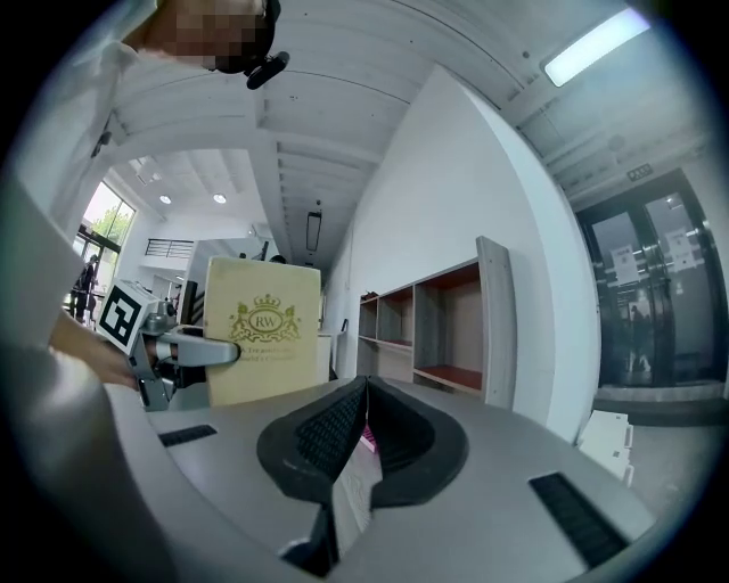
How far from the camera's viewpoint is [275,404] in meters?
0.062

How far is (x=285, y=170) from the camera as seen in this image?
1.773 metres

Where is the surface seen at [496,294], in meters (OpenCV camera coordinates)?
(0.271, 0.007, 0.313)

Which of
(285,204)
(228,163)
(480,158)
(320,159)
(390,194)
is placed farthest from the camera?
(228,163)

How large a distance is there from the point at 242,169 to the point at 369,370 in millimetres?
5464

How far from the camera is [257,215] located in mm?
5349

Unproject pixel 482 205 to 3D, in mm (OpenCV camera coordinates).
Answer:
(369, -274, 457)

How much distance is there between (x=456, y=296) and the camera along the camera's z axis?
1.756 ft

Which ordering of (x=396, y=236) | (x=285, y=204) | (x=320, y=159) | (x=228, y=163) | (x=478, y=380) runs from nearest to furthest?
1. (x=478, y=380)
2. (x=396, y=236)
3. (x=320, y=159)
4. (x=285, y=204)
5. (x=228, y=163)

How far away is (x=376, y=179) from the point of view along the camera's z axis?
1606 mm

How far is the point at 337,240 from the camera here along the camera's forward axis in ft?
11.132

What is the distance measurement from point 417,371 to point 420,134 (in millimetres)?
1296

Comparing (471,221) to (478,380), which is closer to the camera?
(478,380)

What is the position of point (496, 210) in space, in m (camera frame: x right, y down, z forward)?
(0.380, -0.239, 0.410)

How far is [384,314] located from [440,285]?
0.364 m

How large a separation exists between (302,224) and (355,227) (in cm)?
129.2

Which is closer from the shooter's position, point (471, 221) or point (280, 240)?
point (471, 221)

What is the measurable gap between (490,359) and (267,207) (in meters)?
2.851

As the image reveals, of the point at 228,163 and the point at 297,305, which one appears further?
the point at 228,163

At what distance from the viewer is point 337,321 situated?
2566mm

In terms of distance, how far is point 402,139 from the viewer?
42.87 inches

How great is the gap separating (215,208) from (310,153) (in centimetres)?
608.2

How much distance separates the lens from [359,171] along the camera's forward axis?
1.830 metres
